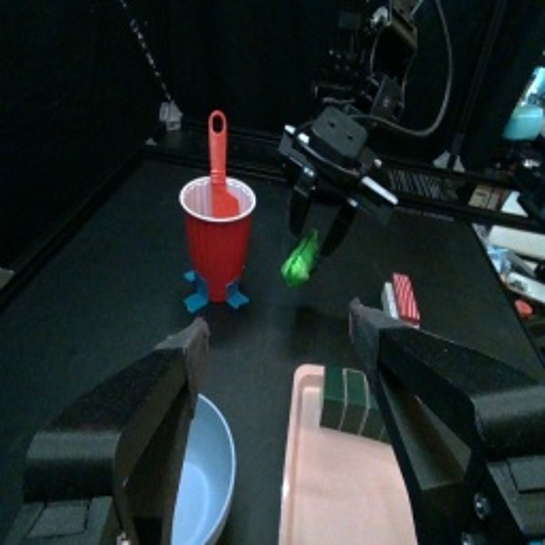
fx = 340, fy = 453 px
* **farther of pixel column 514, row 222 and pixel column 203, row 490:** Pixel column 514, row 222.
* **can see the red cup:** YES.
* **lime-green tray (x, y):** No lime-green tray in this image.
